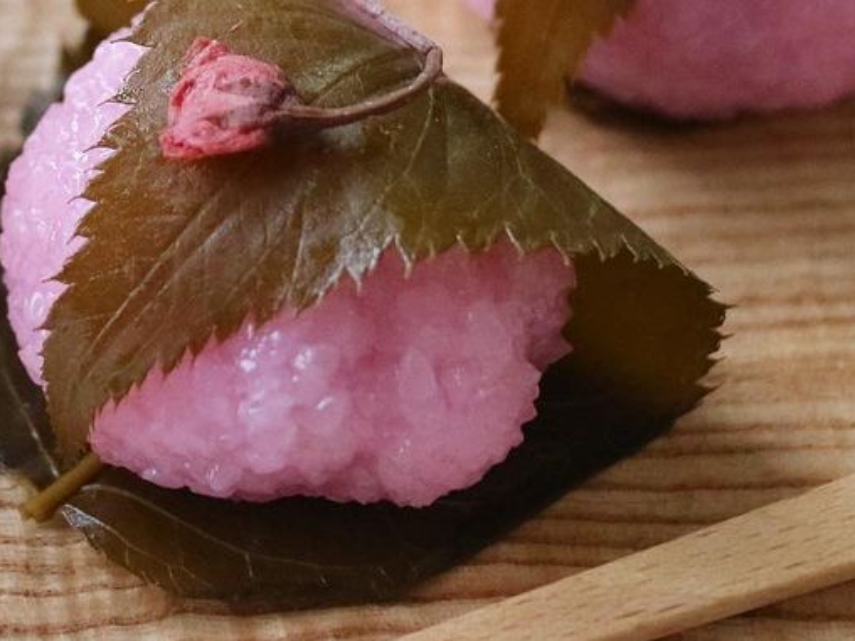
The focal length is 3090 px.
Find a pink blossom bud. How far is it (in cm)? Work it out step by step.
Location: (223, 103)
Endpoints: (164, 143), (278, 68)
Span in the image = sqrt((278 - 164)**2 + (143 - 68)**2) = 136 px
Physical span ~ 1.2 cm
Depth = focal length * physical span / span in the image = 3090 * 1.2 / 136 = 27.3 cm
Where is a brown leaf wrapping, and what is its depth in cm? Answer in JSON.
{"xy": [293, 256], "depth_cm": 26.9}
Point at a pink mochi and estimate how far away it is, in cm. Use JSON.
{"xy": [305, 369], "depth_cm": 27.0}
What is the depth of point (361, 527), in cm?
27.8
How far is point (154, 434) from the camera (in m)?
0.275
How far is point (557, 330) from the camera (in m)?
0.282
